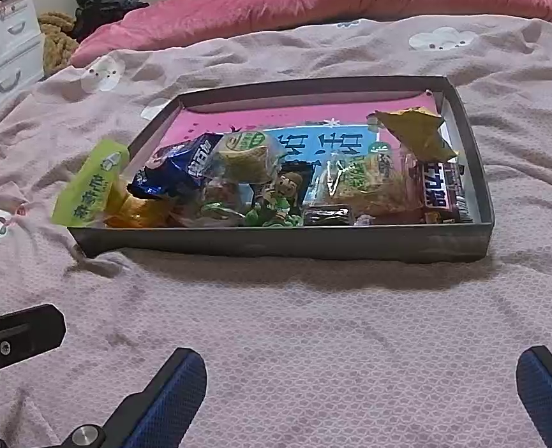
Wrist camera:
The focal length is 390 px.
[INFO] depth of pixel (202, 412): 18.0 cm.
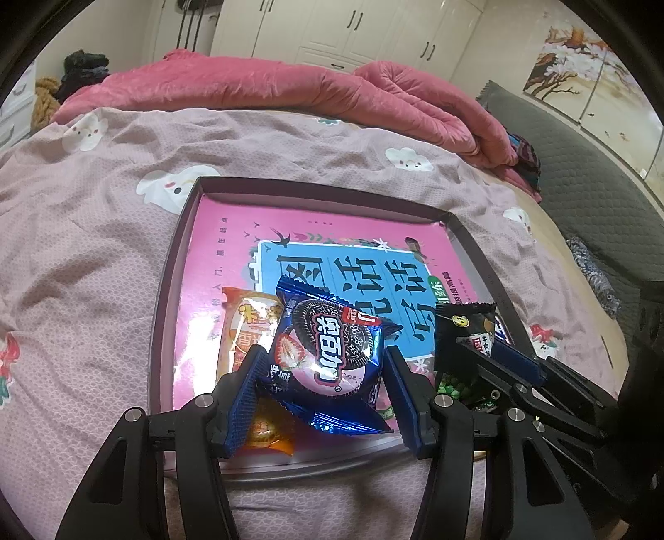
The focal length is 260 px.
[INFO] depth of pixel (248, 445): 10.1 cm.
